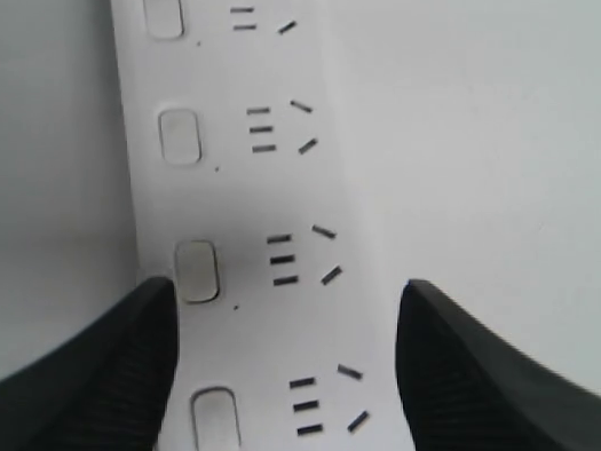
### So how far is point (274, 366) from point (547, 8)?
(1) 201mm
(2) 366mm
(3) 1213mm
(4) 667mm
1

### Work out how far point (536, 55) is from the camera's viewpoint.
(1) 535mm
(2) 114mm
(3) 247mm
3

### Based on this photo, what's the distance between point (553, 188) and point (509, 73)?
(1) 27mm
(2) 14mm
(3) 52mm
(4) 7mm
3

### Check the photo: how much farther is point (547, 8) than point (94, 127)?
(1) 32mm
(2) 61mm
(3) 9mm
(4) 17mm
2

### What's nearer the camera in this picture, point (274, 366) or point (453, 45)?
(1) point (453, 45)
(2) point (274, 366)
2

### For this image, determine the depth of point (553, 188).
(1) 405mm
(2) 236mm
2

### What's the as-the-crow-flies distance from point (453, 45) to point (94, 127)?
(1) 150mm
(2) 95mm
1

